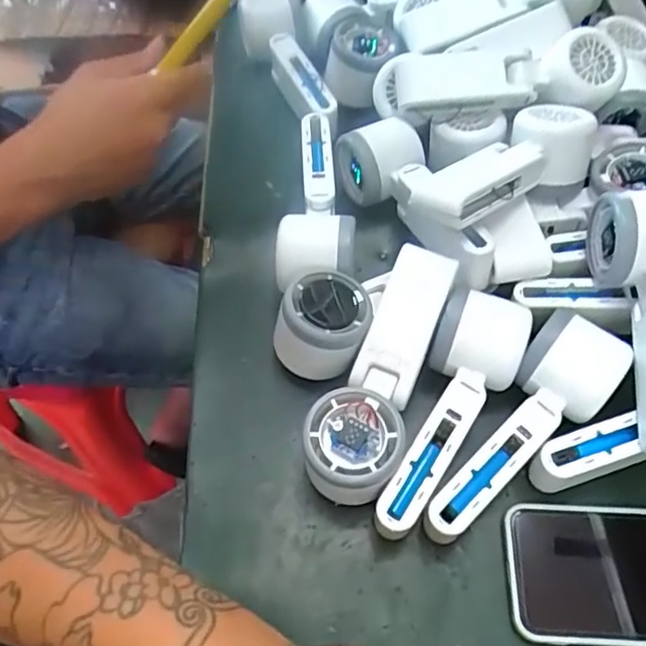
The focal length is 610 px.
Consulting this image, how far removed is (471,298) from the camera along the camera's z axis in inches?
15.46

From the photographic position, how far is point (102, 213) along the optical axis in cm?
82.8

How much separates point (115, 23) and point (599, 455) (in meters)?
1.10

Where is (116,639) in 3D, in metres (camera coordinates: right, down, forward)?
(-0.092, 0.141, 0.269)

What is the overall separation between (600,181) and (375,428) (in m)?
0.26

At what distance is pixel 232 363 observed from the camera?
42.8cm

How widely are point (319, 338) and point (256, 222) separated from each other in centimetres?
18.3

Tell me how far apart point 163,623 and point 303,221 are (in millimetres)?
264

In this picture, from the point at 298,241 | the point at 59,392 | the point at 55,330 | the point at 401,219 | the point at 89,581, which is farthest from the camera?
the point at 59,392

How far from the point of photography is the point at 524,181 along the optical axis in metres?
0.42

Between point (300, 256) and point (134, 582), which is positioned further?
point (300, 256)

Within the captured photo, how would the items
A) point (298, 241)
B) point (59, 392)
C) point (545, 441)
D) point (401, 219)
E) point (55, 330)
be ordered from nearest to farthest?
point (545, 441) → point (298, 241) → point (401, 219) → point (55, 330) → point (59, 392)

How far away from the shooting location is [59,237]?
0.72 meters

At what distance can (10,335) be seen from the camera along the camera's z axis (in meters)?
0.62

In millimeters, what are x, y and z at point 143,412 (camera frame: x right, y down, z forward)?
(-283, 141, 961)

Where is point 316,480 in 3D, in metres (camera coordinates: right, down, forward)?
(-0.004, 0.096, 0.371)

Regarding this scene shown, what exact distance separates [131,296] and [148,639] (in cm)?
44.5

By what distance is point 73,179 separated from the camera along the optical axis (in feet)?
1.44

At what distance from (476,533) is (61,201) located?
1.228ft

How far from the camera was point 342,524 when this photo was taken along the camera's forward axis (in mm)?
372

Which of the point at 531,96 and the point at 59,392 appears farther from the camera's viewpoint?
the point at 59,392

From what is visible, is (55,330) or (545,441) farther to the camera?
(55,330)

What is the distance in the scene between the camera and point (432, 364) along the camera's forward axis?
1.312ft
